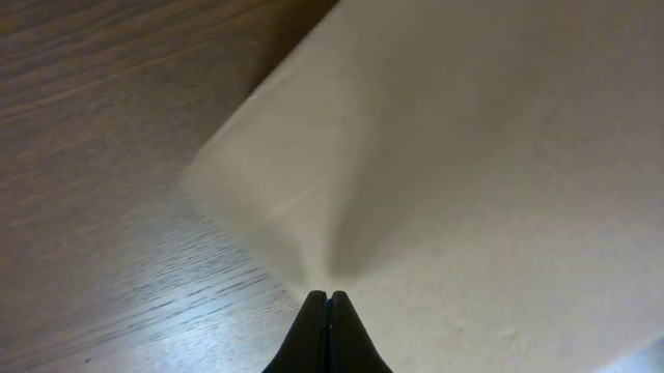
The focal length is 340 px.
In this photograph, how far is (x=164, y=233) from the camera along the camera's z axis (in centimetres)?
22.0

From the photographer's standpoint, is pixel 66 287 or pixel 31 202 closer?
pixel 31 202

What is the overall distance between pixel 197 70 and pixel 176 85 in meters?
0.01

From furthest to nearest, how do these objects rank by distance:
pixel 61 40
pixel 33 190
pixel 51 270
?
1. pixel 51 270
2. pixel 33 190
3. pixel 61 40

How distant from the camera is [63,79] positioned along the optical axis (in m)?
0.18

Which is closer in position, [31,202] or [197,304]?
[31,202]

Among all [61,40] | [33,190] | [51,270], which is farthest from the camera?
[51,270]

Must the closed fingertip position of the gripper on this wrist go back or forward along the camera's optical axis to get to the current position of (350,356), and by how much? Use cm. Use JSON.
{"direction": "back", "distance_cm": 3.5}

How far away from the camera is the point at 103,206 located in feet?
0.69

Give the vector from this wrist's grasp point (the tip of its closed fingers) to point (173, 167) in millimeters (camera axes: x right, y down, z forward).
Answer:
(-96, -46, 108)

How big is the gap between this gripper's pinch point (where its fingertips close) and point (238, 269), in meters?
0.16

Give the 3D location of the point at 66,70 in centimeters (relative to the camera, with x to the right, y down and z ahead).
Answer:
(-14.2, -6.2, 17.8)

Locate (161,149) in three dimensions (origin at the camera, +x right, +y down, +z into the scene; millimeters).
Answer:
(-102, -22, 199)

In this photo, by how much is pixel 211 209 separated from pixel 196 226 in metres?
0.02

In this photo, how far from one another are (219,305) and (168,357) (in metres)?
0.07

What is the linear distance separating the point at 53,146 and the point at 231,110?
106 mm

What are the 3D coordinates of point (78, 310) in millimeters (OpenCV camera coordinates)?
(-183, 88, 239)

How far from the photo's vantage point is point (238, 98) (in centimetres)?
19.1

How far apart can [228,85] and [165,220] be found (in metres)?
0.10

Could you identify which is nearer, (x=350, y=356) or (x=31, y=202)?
(x=350, y=356)

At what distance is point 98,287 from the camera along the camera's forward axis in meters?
0.23

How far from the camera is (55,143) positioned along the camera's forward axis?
0.19 metres

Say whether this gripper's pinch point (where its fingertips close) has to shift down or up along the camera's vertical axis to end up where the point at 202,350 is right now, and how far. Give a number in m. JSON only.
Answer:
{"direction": "down", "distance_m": 0.095}

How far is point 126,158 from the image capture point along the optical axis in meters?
0.20

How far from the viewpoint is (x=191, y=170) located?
0.20 m

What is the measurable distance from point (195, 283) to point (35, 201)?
0.358ft

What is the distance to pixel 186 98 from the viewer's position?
189 millimetres
